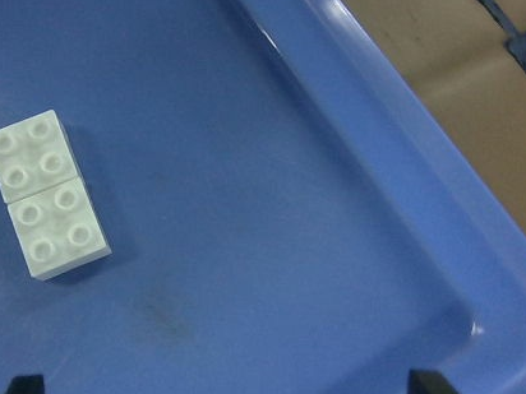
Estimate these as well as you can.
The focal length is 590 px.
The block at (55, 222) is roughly 3.2 centimeters across.
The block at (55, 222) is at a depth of 24.0 centimeters.
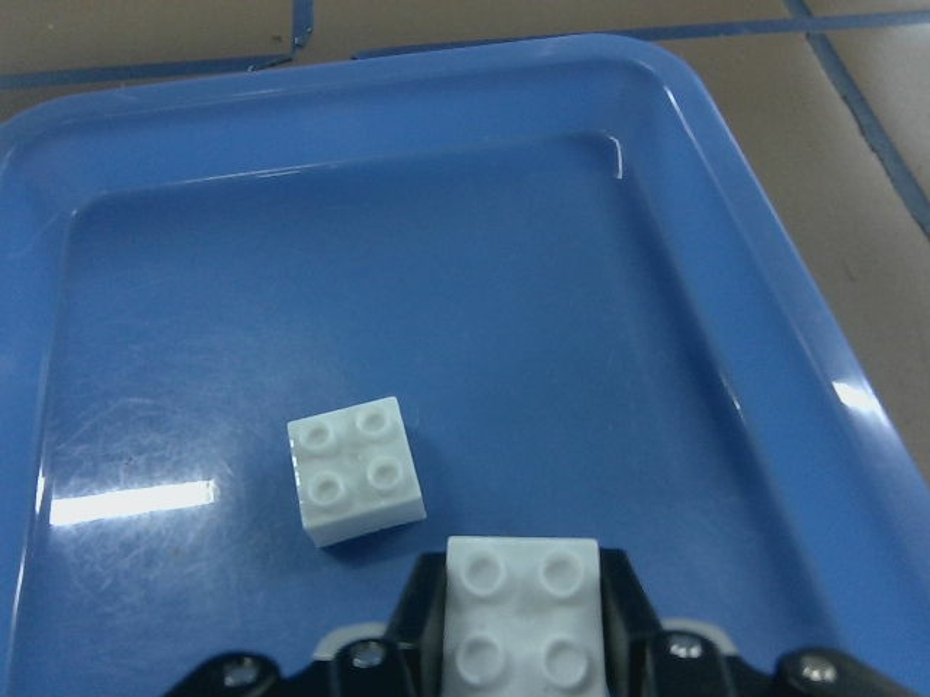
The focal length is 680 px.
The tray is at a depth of 25.2 centimeters.
